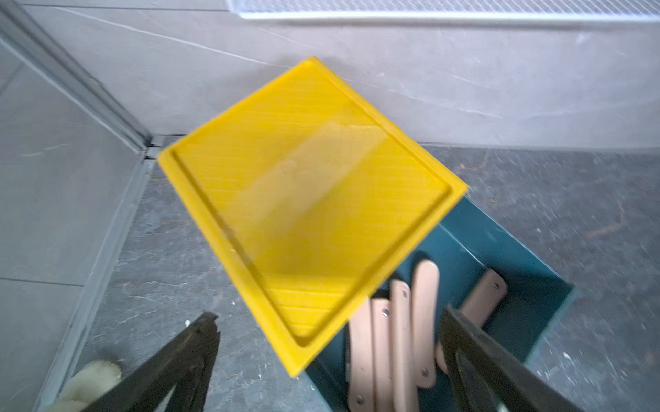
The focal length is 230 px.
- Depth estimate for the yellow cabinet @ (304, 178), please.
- 0.195 m
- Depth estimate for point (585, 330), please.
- 0.342 m
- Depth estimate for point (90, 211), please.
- 0.427 m
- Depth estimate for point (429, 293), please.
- 0.214 m
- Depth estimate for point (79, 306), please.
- 0.405 m
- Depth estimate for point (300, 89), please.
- 0.232 m
